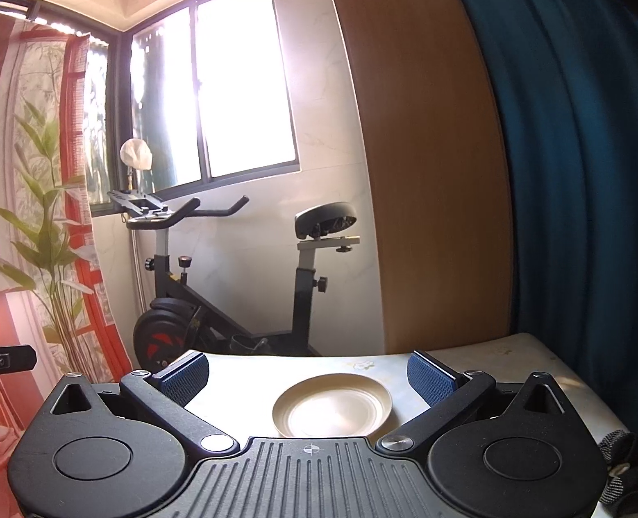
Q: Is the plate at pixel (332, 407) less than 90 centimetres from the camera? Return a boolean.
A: true
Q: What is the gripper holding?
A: Nothing; its jaws are open.
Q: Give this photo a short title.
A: Gripper Facing a Room Corner
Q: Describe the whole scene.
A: A black gripper with open jaws faces a pale tabletop with a round, light-coloured plate on it. Behind the table, an exercise bike stands below bright windows. A patterned curtain with a plant design hangs on the left, with a brown panel and a dark blue curtain on the right.
